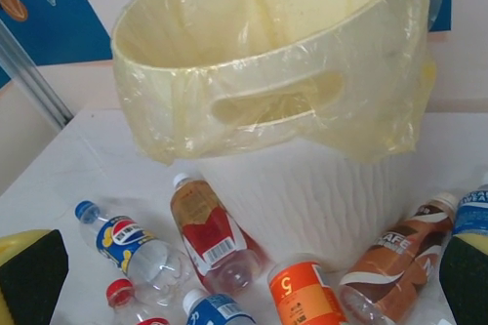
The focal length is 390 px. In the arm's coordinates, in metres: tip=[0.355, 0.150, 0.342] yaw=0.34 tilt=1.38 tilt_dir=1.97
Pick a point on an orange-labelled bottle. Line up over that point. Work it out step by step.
Orange-labelled bottle: pixel (310, 304)
Where the gripper would land: below the image
Gap right in the image ≈ -0.026 m
Gap up in the image ≈ 0.111 m
Image right, in the arm's axes = (cos(yaw), sin(yaw)) = (cos(0.34), sin(0.34)) = (0.943, 0.333)
Image up, in the arm's axes = (-sin(yaw), cos(yaw)) = (-0.333, 0.943)
Move = gap right × image right + gap up × image up = -0.026 × (0.943, 0.333) + 0.111 × (-0.333, 0.943) = (-0.061, 0.096) m
Goal = tip + move = (0.355, 0.150) + (-0.061, 0.096) = (0.294, 0.246) m
Distance to move = √((-0.061)² + 0.096²) = 0.114 m
Lined up already (within 0.02 m)? 0.114 ≥ 0.02, so no
